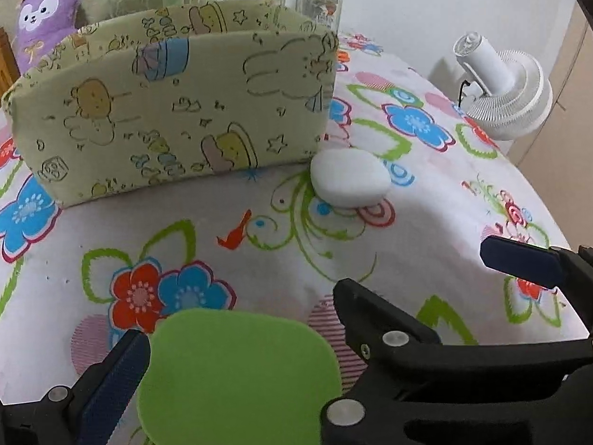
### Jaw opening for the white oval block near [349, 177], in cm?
Edge to edge, the white oval block near [349, 177] spans 5.3 centimeters.

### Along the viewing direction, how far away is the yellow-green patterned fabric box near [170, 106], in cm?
In this image, the depth of the yellow-green patterned fabric box near [170, 106] is roughly 13.5 centimeters.

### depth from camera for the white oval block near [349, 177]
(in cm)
Along the camera's viewing axis, the white oval block near [349, 177] is 17.5 centimeters out.

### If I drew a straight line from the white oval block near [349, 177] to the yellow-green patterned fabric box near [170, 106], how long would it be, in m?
Straight-line distance, the white oval block near [349, 177] to the yellow-green patterned fabric box near [170, 106]: 0.114 meters.

